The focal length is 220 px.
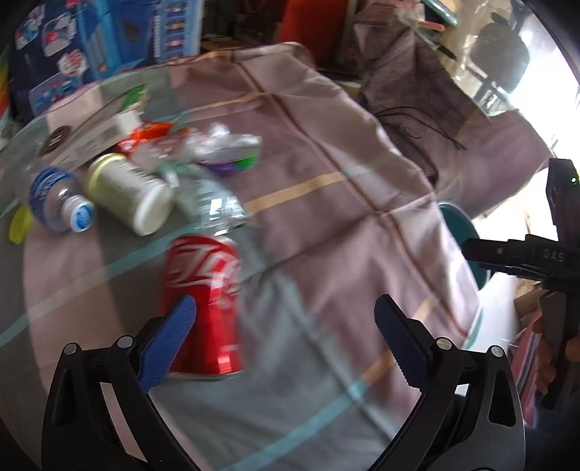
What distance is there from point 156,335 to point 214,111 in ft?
1.08

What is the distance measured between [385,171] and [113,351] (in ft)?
1.15

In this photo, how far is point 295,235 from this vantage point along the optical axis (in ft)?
0.72

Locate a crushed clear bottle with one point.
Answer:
(212, 204)

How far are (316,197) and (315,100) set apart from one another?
186 millimetres

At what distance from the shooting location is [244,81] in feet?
1.12

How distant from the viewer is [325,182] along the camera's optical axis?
264mm

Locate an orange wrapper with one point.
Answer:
(143, 139)

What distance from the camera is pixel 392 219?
0.24 metres

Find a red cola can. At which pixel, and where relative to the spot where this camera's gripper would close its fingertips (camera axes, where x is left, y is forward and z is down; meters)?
(203, 304), offset (0.046, -0.010, 0.006)

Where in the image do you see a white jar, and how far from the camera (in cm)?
[131,193], 15.0 cm

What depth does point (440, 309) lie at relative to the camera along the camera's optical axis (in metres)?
0.21

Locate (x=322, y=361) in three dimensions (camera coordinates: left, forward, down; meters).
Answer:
(-0.033, 0.166, 0.107)

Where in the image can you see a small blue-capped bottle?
(60, 204)

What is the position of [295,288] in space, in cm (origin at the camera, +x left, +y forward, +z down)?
(-1.1, 19.1, 4.7)

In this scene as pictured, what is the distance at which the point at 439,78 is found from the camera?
39.7 cm

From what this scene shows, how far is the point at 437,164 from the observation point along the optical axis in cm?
43.6

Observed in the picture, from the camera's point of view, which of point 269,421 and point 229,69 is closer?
point 269,421

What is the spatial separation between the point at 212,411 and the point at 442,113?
2.971 feet

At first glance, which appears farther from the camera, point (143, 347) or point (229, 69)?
point (229, 69)

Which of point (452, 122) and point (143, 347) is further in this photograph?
point (452, 122)

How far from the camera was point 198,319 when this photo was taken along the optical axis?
0.12m

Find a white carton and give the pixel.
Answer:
(90,132)
